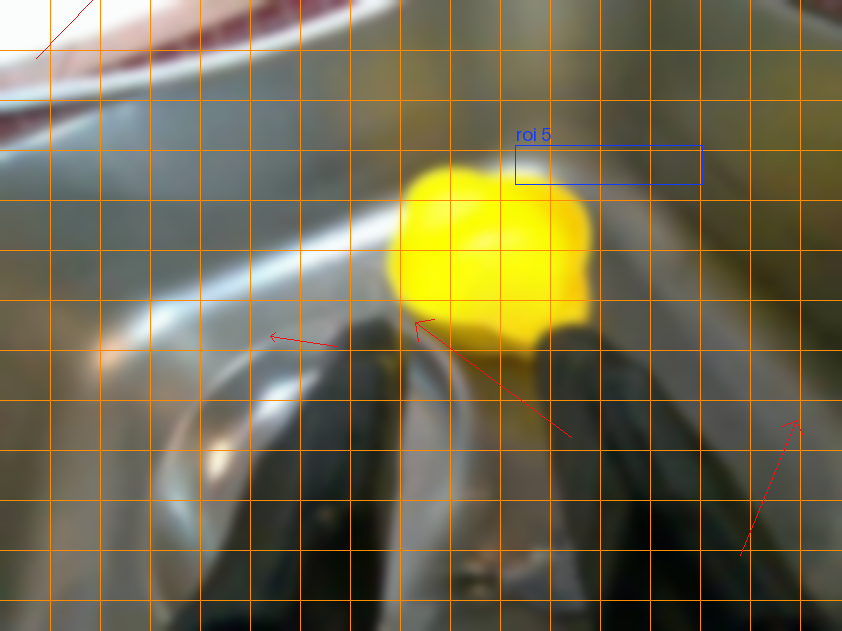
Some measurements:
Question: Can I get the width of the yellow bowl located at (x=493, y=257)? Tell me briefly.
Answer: roughly 10.3 cm

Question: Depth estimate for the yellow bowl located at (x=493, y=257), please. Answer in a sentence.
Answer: The depth is 30.2 cm.

